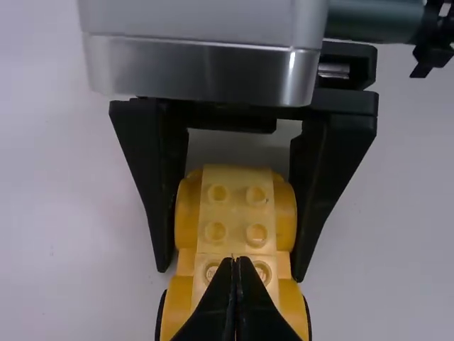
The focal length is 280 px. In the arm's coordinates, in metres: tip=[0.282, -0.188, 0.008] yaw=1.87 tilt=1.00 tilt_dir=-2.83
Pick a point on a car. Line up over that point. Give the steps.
Car: at (235, 214)
Spot straight below the gripper: (235, 293)
Error right in the picture ≈ 0.001 m
Error up in the picture ≈ 0.025 m
Picture right, in the arm's axes = (cos(yaw), sin(yaw)) = (cos(1.87), sin(1.87)) = (-0.295, 0.956)
Picture up, in the arm's axes = (-sin(yaw), cos(yaw)) = (-0.956, -0.295)
Move = error right × picture right + error up × picture up = 0.001 × (-0.295, 0.956) + 0.025 × (-0.956, -0.295) = (-0.024, -0.006) m
New position = tip + move = (0.282, -0.188) + (-0.024, -0.006) = (0.258, -0.194) m
Distance to move = √((-0.024)² + (-0.006)²) = 0.025 m
Lined up before moving (within 0.02 m)? 0.025 ≥ 0.02, so no
